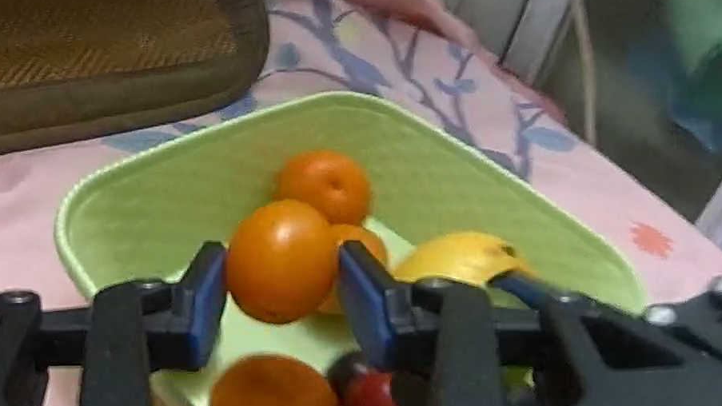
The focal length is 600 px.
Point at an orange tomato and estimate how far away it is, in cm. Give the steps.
Position in the image: (283, 265)
Endpoints: (275, 202), (286, 322)
Size in pixels = sqrt((286 - 275)^2 + (322 - 202)^2) = 121 px
Real size ≈ 2.9 cm
Depth = focal length * real size / size in pixels = 600 * 2.9 / 121 = 14.4 cm
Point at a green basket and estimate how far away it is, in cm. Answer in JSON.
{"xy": [137, 218], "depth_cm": 20.7}
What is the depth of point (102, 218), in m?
0.193
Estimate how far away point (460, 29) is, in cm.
48.1
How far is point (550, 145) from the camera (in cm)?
38.8
